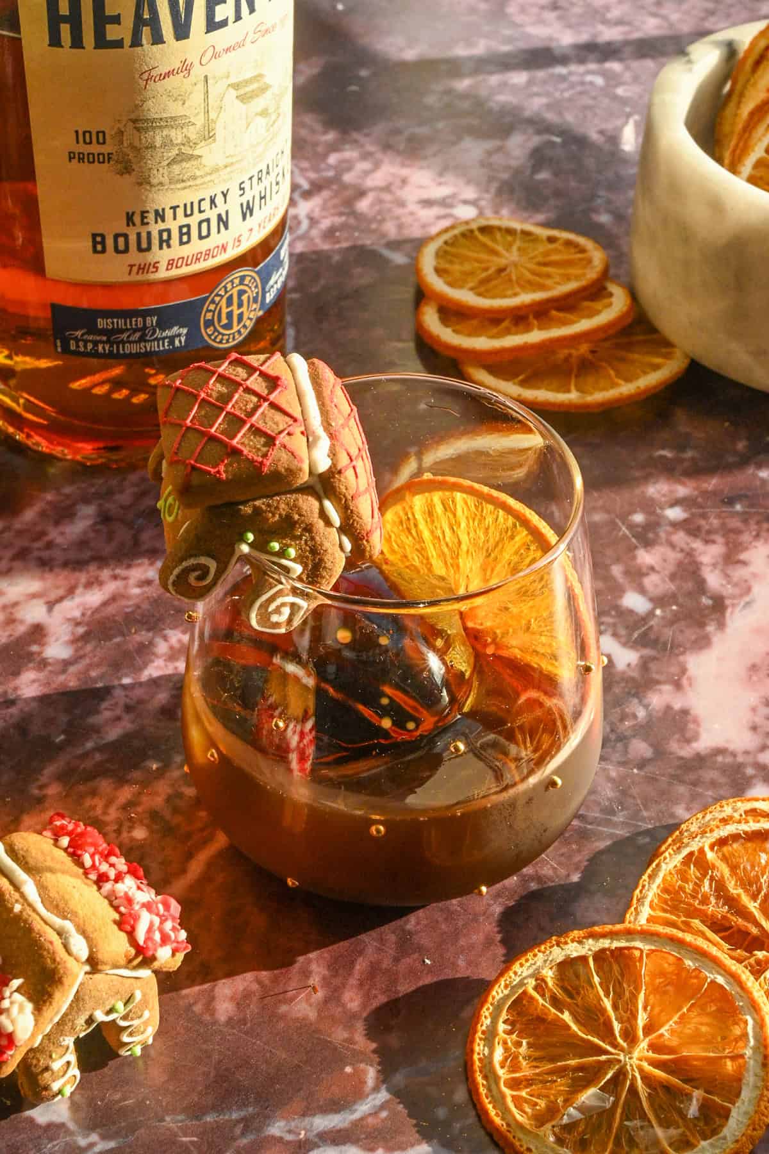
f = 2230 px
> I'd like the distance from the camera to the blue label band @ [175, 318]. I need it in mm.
602 millimeters
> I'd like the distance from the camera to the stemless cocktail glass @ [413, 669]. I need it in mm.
486 millimeters
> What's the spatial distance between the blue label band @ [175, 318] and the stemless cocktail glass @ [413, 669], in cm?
15.9 centimeters
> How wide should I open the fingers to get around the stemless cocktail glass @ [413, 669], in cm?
8.9 centimeters
